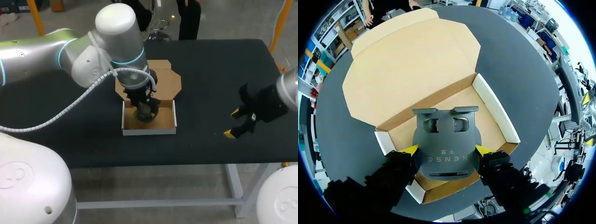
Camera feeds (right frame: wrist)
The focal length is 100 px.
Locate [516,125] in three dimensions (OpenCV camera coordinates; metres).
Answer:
(0.151, 0.034, 0.175)

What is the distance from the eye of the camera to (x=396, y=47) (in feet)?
0.379

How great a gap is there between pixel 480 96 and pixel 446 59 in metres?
0.093

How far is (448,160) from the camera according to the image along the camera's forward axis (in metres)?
0.085

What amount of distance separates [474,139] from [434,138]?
37 millimetres

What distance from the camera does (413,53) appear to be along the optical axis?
12.3cm

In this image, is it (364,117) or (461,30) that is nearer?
(364,117)

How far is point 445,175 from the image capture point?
0.293 ft

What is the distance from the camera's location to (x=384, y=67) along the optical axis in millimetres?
114

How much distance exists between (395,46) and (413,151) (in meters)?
0.152

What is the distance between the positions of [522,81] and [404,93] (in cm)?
27.8

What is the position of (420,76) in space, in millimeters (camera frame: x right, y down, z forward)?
(-38, -47, 129)

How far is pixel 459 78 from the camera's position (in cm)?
14.2

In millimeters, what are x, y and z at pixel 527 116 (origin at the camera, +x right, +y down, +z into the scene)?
(196, 17, 182)

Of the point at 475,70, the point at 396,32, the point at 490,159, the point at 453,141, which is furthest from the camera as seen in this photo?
the point at 475,70

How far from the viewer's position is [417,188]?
0.405 ft

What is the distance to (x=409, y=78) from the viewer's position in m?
0.125

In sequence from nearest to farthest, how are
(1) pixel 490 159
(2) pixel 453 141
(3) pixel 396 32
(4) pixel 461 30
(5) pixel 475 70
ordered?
(1) pixel 490 159
(2) pixel 453 141
(3) pixel 396 32
(4) pixel 461 30
(5) pixel 475 70

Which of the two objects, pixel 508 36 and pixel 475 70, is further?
pixel 508 36

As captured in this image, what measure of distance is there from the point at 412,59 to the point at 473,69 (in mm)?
97

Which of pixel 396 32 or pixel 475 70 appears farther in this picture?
pixel 475 70

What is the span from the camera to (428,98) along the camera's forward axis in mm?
141

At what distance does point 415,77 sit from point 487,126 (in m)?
0.146
